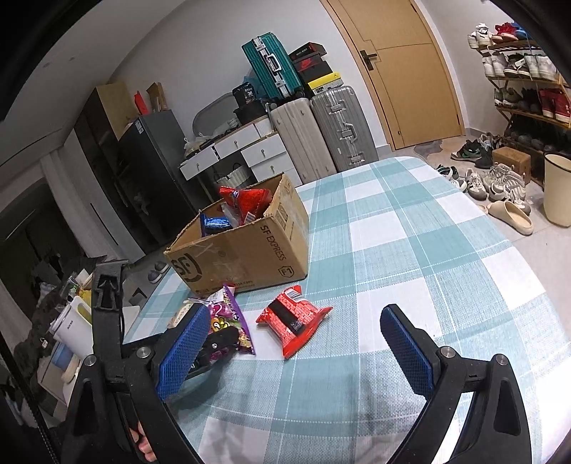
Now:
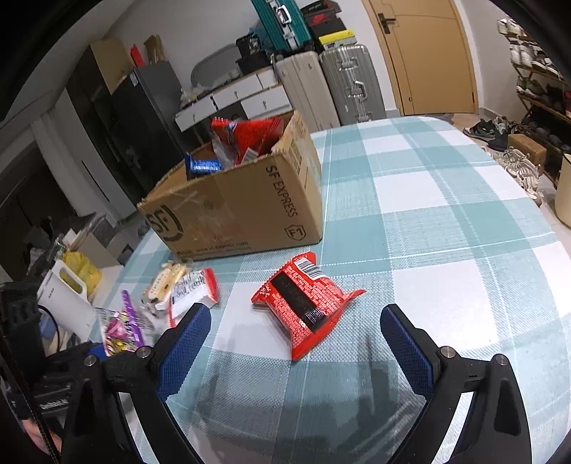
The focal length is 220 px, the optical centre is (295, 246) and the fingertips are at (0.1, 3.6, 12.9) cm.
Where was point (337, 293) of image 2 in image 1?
[311, 309]
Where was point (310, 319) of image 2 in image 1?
[294, 327]
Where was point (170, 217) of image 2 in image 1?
[191, 263]
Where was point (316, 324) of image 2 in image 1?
[298, 330]
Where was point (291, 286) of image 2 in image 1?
[281, 307]
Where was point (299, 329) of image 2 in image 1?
[287, 334]
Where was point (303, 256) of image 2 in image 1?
[291, 288]
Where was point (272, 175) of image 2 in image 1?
[265, 232]
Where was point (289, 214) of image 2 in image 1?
[280, 258]
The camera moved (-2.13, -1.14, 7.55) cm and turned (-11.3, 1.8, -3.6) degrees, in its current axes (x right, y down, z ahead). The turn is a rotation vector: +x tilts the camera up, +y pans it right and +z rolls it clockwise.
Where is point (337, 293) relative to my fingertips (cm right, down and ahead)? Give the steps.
Same point in image 1: (311, 309)
Lens distortion: small
Without the rotation = (311, 309) rotated by (11.3, -1.8, 3.6) degrees = (301, 265)
Shift in x = 301 - 337 = -36 px
Pixels from centre = 301 - 295 = 6 px
Depth = (focal length · move right - pixels from centre · move ahead) / shift = (220 · (-2.13) - 6 · 7.55) / (-36) = (-468.6 - 45.3) / (-36) = -513.9 / (-36) = 14.3 cm
Right of the camera ≈ 2.8 cm
Down from the camera ≈ 3.2 cm
Offset = (right, down, depth) - fingertips = (2.8, 3.2, 14.3) - (0.1, 3.6, 12.9) = (2.7, -0.4, 1.4) cm
Between the fingers? maybe
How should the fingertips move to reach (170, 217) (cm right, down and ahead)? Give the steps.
Same point in image 1: (191, 263)
Lens distortion: too large to triangulate
Depth by eye ≈ 22.2 cm
Right of the camera ≈ -14.5 cm
Down from the camera ≈ -3.3 cm
Offset = (right, down, depth) - fingertips = (-14.5, -3.3, 22.2) - (0.1, 3.6, 12.9) = (-14.6, -6.9, 9.3) cm
Between the fingers? no
